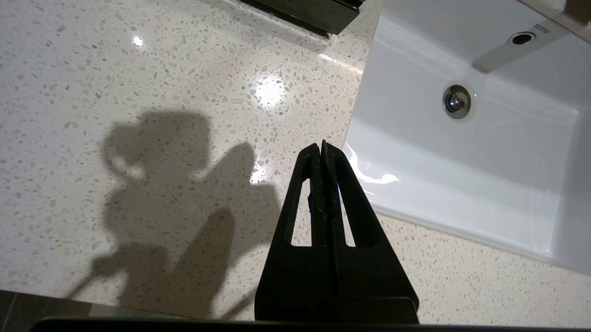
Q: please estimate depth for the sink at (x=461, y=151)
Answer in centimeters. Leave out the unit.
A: 50.3
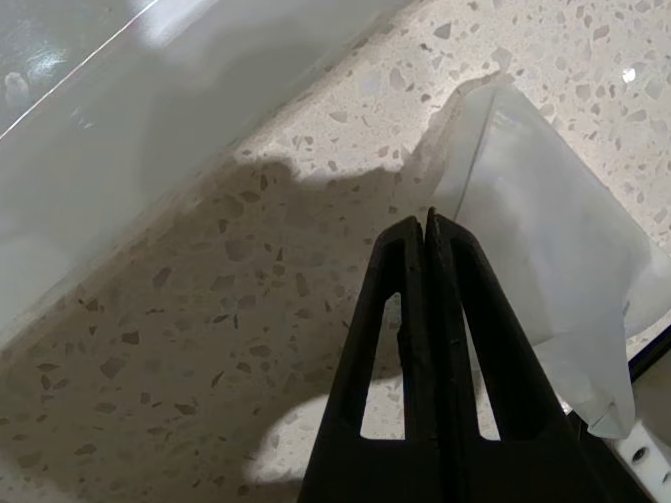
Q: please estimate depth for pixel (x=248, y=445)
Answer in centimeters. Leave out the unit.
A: 16.1
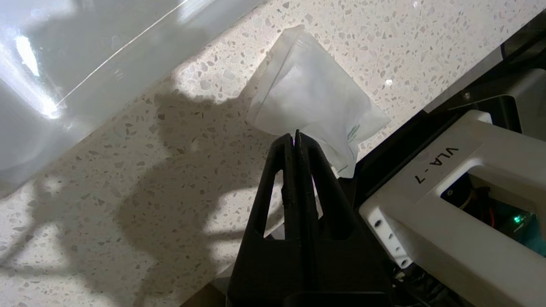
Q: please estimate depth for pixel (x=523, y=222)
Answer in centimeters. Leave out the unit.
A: 45.6
